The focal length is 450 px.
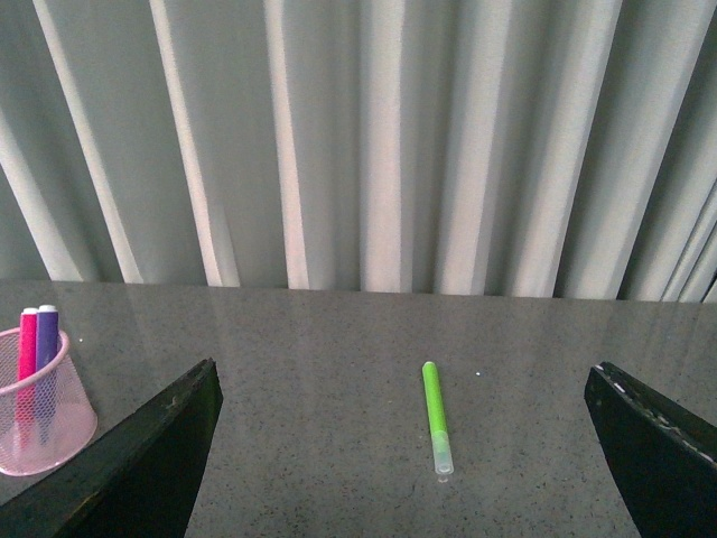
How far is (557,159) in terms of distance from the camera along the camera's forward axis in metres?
0.540

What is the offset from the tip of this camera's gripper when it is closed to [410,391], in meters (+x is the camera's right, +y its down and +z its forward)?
(0.047, 0.102, 0.374)

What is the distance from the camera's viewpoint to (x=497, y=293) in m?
0.687

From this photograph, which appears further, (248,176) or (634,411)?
(248,176)

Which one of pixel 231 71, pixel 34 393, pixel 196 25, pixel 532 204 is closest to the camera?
pixel 34 393

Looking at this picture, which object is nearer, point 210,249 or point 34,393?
point 34,393

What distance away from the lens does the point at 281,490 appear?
37.3 cm

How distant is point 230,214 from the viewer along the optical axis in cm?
63.4

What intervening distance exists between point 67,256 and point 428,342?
0.551 m

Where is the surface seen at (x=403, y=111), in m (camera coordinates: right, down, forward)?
(0.053, -0.193, 0.527)

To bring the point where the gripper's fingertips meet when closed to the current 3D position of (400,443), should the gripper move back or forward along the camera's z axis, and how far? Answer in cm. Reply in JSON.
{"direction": "forward", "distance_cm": 31.5}

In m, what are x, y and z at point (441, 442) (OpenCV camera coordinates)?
(0.075, 0.152, 0.404)

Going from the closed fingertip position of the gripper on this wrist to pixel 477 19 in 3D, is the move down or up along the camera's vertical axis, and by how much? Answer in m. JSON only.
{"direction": "up", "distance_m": 0.299}

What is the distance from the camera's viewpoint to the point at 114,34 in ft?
1.692

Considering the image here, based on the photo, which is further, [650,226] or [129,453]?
[650,226]

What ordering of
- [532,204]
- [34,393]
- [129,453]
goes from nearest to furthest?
[129,453]
[34,393]
[532,204]

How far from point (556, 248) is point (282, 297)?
38.7 cm

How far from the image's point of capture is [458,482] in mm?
379

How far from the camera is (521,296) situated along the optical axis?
2.138ft

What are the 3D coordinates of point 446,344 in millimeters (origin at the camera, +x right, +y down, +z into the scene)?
(107, 86, 547)

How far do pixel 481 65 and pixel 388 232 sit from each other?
0.764 ft

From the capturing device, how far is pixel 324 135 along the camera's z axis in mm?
575

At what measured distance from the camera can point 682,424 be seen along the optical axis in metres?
0.075

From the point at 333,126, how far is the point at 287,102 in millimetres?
77

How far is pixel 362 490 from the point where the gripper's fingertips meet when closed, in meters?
0.316

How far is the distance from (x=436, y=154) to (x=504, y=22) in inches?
6.75

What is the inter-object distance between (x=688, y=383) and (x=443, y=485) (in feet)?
1.038
